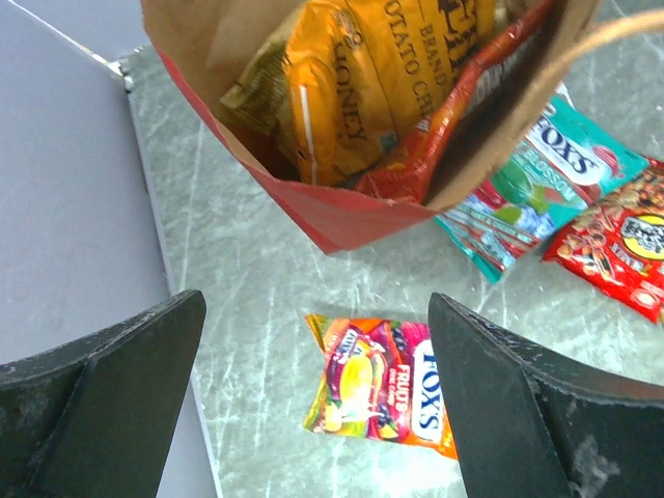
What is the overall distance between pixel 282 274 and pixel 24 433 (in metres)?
0.42

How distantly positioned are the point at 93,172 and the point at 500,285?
0.49 meters

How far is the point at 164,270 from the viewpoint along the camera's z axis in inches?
21.82

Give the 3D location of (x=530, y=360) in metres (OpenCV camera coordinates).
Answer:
(0.043, 0.023, 0.086)

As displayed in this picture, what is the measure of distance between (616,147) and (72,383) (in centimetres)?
46.0

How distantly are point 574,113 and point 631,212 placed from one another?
110 mm

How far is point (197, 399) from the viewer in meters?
0.50

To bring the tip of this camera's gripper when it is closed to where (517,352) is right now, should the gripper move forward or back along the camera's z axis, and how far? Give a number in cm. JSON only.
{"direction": "back", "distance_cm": 5.9}

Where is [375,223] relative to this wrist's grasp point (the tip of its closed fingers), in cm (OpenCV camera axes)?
(2.6, -3.6, 10.7)

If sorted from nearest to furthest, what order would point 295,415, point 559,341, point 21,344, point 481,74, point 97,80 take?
point 481,74 → point 21,344 → point 559,341 → point 295,415 → point 97,80

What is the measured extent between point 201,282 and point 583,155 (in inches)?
17.54

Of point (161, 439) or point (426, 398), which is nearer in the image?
point (161, 439)

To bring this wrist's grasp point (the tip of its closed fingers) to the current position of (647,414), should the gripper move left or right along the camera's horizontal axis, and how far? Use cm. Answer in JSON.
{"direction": "right", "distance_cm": 3.3}

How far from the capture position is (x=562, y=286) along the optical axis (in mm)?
403

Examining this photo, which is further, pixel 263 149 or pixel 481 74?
pixel 263 149

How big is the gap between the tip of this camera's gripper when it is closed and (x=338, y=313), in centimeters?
31.7

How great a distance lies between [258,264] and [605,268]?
0.36 metres

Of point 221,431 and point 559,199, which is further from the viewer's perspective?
point 221,431

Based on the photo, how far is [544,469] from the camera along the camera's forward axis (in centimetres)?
6.5

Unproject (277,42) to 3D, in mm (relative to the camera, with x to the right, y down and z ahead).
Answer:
(-47, -185, 355)

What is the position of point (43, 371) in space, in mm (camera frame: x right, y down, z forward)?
(-52, 22, 72)

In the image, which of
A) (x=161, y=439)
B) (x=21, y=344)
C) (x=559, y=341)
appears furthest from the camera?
(x=559, y=341)

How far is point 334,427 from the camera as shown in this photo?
0.41 metres

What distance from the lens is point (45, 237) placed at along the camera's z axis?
40.5 cm

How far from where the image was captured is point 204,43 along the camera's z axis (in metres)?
0.33

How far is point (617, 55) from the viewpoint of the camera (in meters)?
0.41

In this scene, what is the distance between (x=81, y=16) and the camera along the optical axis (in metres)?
0.51
